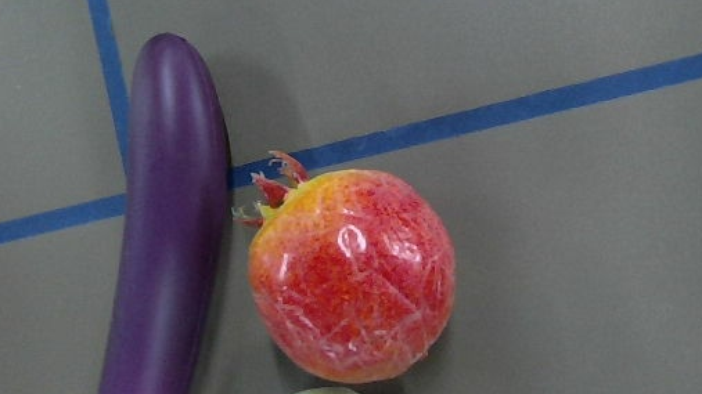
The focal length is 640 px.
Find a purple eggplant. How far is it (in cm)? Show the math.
Pixel: (177, 155)
Edge pixels: (119, 263), (214, 276)
Apparent size = sqrt((214 - 119)^2 + (276 - 263)^2) = 96 px
Physical size ≈ 4.0 cm
Depth = focal length * physical size / apparent size = 640 * 4.0 / 96 = 26.7 cm
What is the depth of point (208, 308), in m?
0.28
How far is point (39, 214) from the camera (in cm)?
31.3
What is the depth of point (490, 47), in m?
0.28
